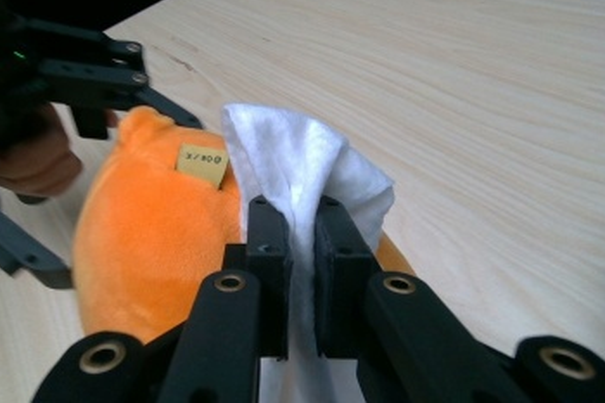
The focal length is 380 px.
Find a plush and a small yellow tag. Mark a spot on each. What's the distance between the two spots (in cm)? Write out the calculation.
Plush: at (149, 239), depth ≈ 11.4 cm
Small yellow tag: at (203, 168), depth ≈ 13.3 cm
Gap in the image plane ≈ 2.7 cm
Depth gap = 13.3 - 11.4 = 1.9 cm
Straight-line distance = √(gap in the image plane² + depth gap²) = √(2.7² + 1.9²) = 3.3 cm
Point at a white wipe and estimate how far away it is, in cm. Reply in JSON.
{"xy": [296, 161], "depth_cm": 11.1}
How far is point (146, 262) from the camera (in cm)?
11.0
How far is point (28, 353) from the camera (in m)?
0.219
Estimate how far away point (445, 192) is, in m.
0.229
